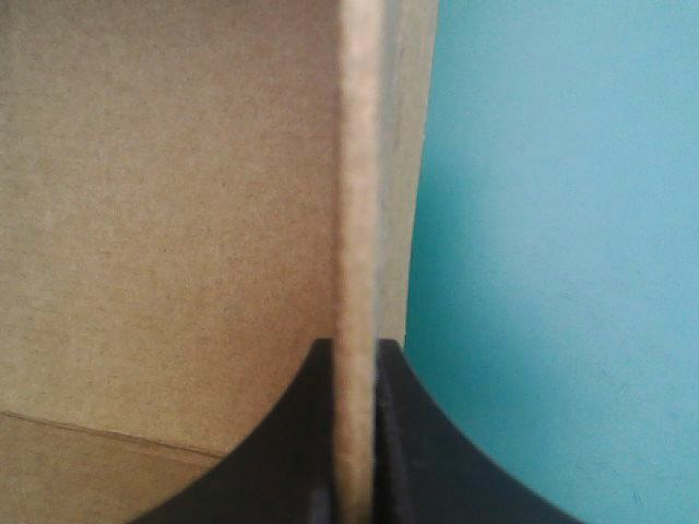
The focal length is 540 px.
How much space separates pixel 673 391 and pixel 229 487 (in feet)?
0.75

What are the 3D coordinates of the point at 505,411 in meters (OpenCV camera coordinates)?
(0.071, 0.079, 0.247)

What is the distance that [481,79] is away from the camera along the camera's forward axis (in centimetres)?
27.3

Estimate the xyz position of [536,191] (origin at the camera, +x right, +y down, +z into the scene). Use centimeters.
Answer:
(9.0, -2.2, 25.8)

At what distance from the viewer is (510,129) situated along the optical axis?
0.27m

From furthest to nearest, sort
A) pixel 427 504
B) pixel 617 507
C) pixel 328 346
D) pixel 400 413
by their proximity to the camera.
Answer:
pixel 617 507 → pixel 328 346 → pixel 400 413 → pixel 427 504

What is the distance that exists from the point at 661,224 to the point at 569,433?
0.333 ft

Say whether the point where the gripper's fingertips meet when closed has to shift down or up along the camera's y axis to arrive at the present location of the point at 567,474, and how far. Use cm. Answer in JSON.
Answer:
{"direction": "down", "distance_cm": 7.1}

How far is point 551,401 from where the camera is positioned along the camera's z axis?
0.797 feet

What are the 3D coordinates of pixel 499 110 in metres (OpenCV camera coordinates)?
(0.075, -0.062, 0.268)

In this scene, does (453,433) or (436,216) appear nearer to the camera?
(453,433)

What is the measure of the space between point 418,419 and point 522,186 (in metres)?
0.20

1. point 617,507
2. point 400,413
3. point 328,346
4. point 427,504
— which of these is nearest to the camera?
point 427,504

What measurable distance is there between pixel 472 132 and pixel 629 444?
0.16 m

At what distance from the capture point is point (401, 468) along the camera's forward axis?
72mm

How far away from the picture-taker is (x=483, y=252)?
260 mm

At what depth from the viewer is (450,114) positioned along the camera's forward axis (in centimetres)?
27.4

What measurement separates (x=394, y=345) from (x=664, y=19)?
232 mm

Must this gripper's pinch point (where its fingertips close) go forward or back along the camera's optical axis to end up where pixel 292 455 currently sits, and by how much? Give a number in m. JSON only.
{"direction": "back", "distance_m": 0.048}

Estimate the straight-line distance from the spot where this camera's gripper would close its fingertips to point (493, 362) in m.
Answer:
0.15

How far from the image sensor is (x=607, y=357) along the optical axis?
0.787 feet

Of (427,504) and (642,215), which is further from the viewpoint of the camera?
(642,215)

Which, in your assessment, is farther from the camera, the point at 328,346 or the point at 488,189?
the point at 488,189

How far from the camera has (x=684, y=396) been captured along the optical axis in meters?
0.23

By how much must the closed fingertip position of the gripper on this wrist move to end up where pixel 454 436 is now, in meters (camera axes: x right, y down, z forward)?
(0.015, -0.002, -0.041)

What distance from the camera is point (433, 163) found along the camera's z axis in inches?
10.73

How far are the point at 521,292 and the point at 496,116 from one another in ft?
0.29
